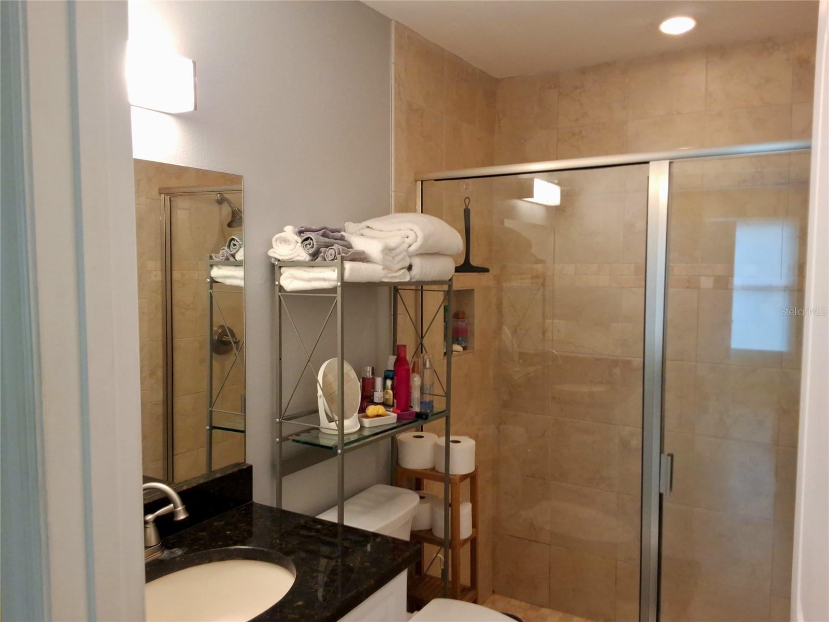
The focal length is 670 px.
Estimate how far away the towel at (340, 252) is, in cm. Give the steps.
Opposite edges: (315, 259), (366, 258)
True span ~ 14.4 cm
Apparent span = sqrt((366 - 315)**2 + (259 - 258)**2) = 51 px
Distance = focal length * true span / apparent span = 670 * 14.4 / 51 = 189.2 cm
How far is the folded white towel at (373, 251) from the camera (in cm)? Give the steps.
Opposite edges: (346, 239), (405, 244)
True span ~ 17.8 cm
Apparent span = sqrt((405 - 346)**2 + (244 - 239)**2) = 59 px
Distance = focal length * true span / apparent span = 670 * 17.8 / 59 = 202.1 cm
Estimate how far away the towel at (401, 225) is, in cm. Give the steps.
Opposite edges: (345, 231), (459, 233)
True span ~ 37.4 cm
Apparent span = sqrt((459 - 345)**2 + (233 - 231)**2) = 114 px
Distance = focal length * true span / apparent span = 670 * 37.4 / 114 = 219.8 cm
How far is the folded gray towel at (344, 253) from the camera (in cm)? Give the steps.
Opposite edges: (314, 258), (366, 258)
True span ~ 14.5 cm
Apparent span = 366 - 314 = 52 px
Distance = focal length * true span / apparent span = 670 * 14.5 / 52 = 186.8 cm
